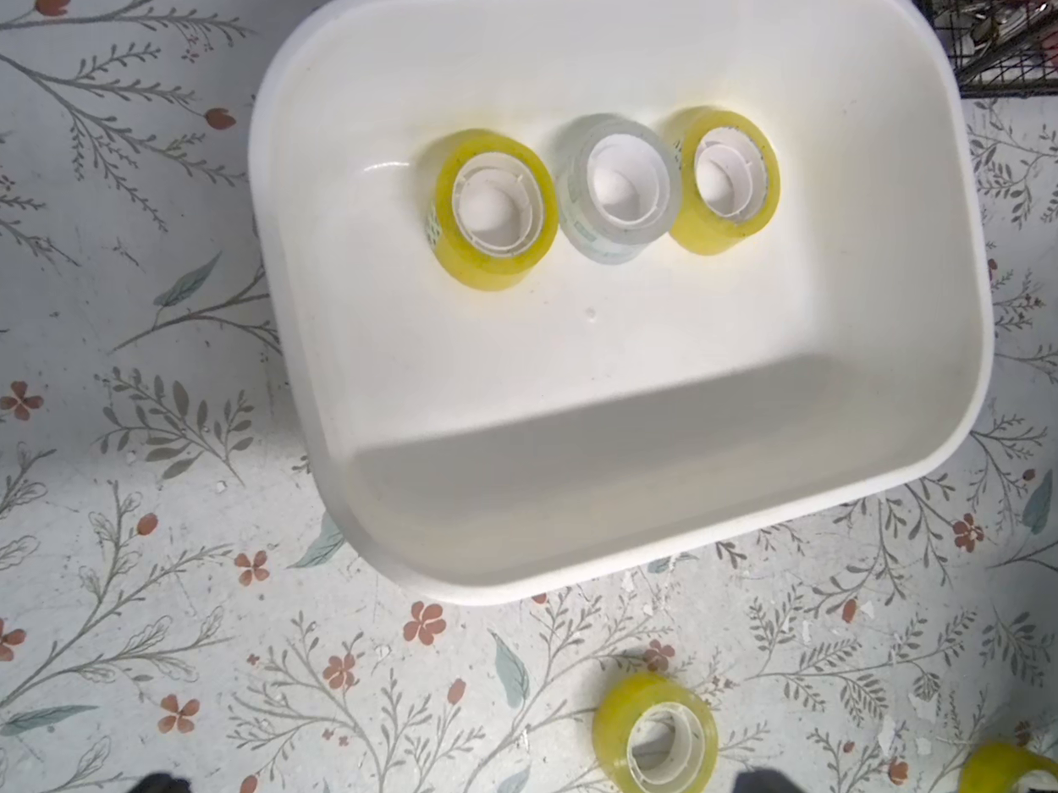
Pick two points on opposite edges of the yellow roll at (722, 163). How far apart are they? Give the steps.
Real span ≈ 5.3 cm
Opposite edges: (719, 110), (728, 247)
Span in pixels = √((728 − 719)² + (247 − 110)²) = 137 px
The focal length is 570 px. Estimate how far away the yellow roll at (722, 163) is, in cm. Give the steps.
Depth = focal length × real span / span in pixels = 570 × 5.3 / 137 = 22.1 cm
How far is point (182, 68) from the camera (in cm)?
20.4
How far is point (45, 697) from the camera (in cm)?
19.5
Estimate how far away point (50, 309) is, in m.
0.195
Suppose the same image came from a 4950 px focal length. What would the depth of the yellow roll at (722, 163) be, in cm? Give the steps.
Depth = focal length × real span / span in pixels = 4950 × 5.3 / 137 = 191.5 cm
